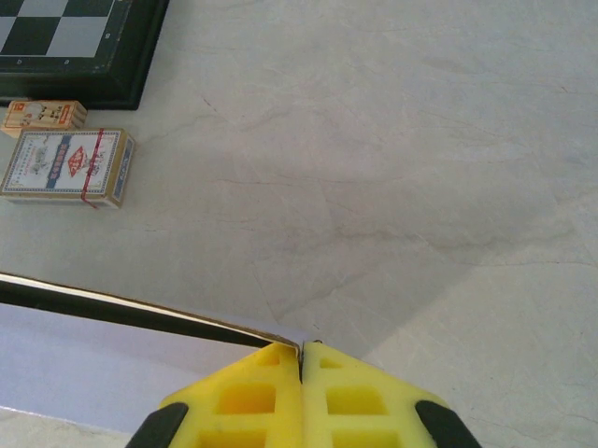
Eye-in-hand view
To point right at the checkerboard @ (49, 28), I need to shift 19.9cm left and 8.5cm up.
To point right at the board @ (81, 50), I need to shift 16.5cm left and 7.0cm up.
To center on the box @ (59, 167), the arm must translate left.
In the gripper's forward direction, the gap from the tips to the box @ (59, 167) measures 19.2cm.
The distance from the camera to the checkerboard @ (49, 28) is 29.0cm.
